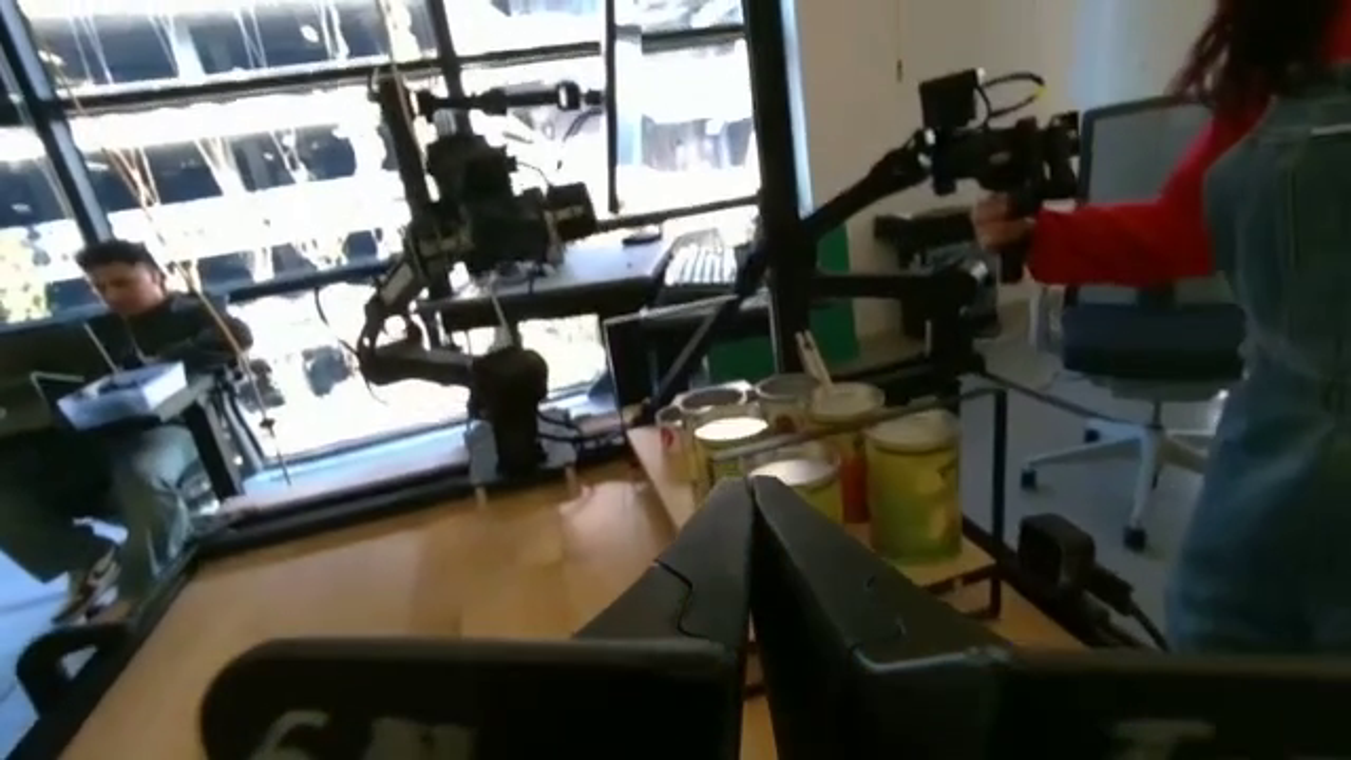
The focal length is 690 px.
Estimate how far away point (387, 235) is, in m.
2.978
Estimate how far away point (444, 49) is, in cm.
294.6
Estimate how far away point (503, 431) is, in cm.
81.3
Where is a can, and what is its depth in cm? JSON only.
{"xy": [912, 442], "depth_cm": 46.4}
